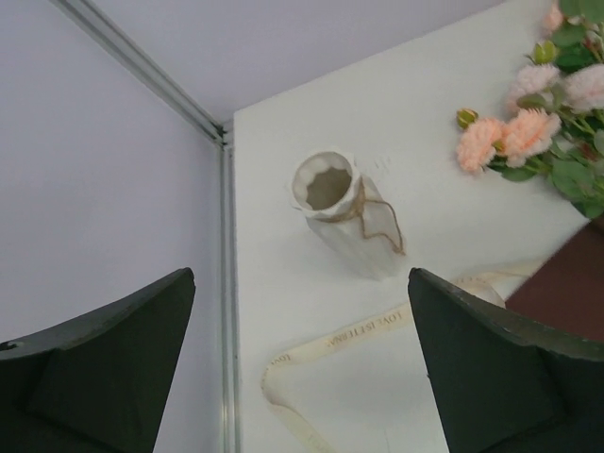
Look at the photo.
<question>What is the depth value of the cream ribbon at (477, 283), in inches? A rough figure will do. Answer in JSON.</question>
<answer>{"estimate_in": 18}</answer>
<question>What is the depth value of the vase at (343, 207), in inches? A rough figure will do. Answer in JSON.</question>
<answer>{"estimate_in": 13}</answer>
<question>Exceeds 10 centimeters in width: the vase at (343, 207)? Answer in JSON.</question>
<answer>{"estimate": false}</answer>
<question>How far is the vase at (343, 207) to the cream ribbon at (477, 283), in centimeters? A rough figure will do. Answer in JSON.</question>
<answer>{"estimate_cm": 25}</answer>
